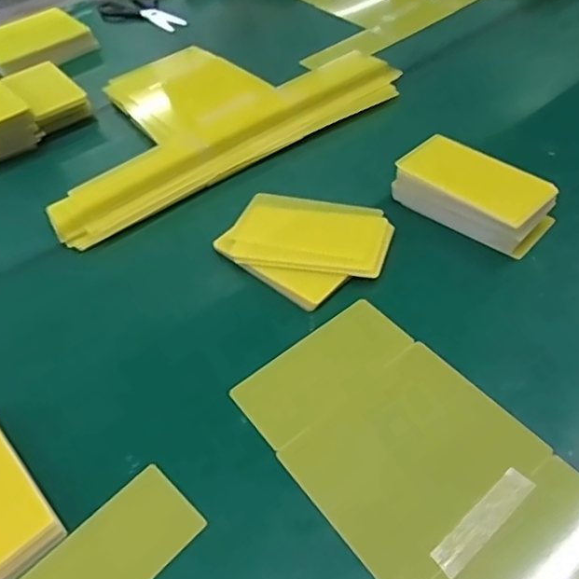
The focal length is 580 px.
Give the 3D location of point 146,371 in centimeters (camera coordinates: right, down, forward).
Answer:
(-11.3, 6.6, 50.5)

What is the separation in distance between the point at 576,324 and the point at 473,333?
0.280ft

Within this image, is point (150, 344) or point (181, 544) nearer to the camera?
point (181, 544)

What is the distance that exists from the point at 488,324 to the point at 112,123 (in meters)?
0.580

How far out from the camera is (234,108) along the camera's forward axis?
72.4 cm

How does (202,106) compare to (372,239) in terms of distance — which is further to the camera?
(202,106)

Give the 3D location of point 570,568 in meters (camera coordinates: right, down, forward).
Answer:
(0.165, 0.164, 0.325)

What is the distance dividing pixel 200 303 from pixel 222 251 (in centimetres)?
5.5

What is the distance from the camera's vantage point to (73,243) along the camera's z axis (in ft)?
2.003

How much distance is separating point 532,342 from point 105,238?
0.425 m

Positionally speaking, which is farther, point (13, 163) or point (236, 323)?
point (13, 163)

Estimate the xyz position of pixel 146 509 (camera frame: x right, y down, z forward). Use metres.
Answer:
(-0.092, 0.146, 0.416)

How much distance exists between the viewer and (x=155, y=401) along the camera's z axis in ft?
1.577

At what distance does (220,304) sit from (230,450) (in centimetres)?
14.7

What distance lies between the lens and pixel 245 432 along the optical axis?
441 mm

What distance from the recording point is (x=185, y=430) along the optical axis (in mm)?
453

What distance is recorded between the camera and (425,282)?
1.619 ft

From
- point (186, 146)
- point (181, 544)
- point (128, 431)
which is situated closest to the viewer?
point (181, 544)

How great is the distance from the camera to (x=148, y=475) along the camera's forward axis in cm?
43.2

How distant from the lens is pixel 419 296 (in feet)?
1.601

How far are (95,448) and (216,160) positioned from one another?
13.21 inches

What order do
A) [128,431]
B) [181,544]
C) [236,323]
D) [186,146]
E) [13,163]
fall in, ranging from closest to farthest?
[181,544]
[128,431]
[236,323]
[186,146]
[13,163]

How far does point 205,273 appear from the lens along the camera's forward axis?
0.567m
